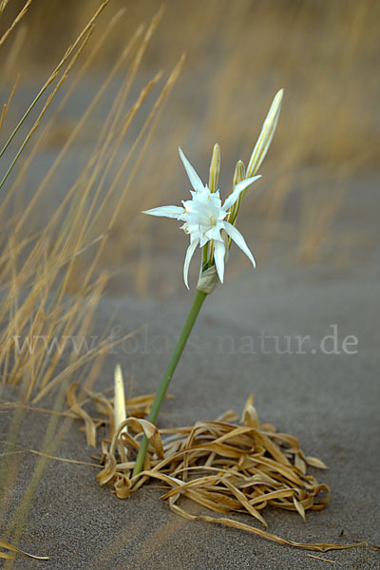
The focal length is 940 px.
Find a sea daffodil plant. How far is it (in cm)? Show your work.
Position in the image: (210, 237)
Edge pixels: (133, 474), (281, 89)
Span in the image = sqrt((281 - 133)**2 + (474 - 89)**2) = 412 px
Physical span ~ 53.6 cm
Depth = focal length * physical span / span in the image = 940 * 53.6 / 412 = 122.3 cm
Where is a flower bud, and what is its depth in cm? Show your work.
Position in the image: (215, 168)
Edge pixels: (212, 192), (217, 142)
Span in the image = sqrt((217 - 212)**2 + (192 - 142)**2) = 50 px
Physical span ~ 6.6 cm
Depth = focal length * physical span / span in the image = 940 * 6.6 / 50 = 124.1 cm
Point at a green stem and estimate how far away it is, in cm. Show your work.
Position in the image: (169, 374)
Edge pixels: (133, 475), (199, 291)
Span in the image = sqrt((199 - 133)**2 + (475 - 291)**2) = 195 px
Physical span ~ 27.6 cm
Depth = focal length * physical span / span in the image = 940 * 27.6 / 195 = 133.0 cm
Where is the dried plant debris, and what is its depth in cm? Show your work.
Position in the image: (212, 465)
Edge pixels: (72, 408), (363, 542)
Span in the image = sqrt((363 - 72)**2 + (542 - 408)**2) = 320 px
Physical span ~ 50.2 cm
Depth = focal length * physical span / span in the image = 940 * 50.2 / 320 = 147.5 cm
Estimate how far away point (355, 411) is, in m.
1.942
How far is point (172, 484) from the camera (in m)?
1.403
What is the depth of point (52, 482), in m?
1.413
